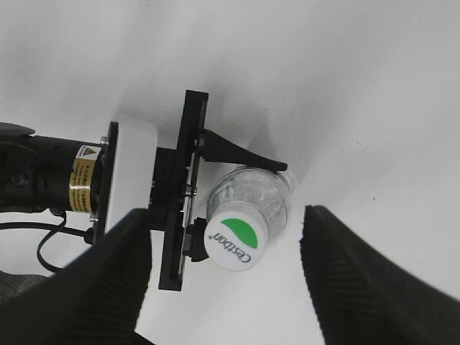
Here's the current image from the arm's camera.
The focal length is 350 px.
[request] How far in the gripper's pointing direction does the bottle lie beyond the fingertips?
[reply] 0.053 m or so.
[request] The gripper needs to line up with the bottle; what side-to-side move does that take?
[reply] Something like 0.011 m right.
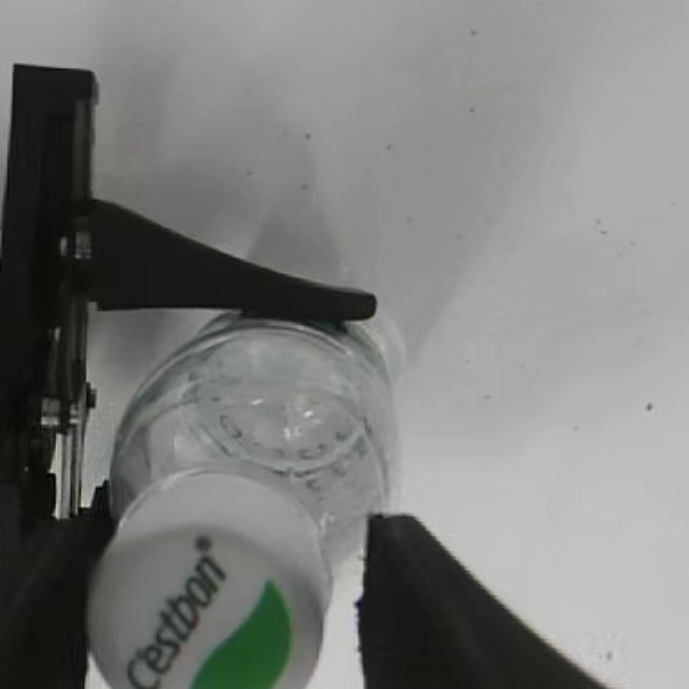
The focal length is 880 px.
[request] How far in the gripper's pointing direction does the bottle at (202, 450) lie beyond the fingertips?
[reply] 0.048 m or so.
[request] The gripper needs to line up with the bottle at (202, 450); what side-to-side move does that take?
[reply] Something like 0.004 m left.
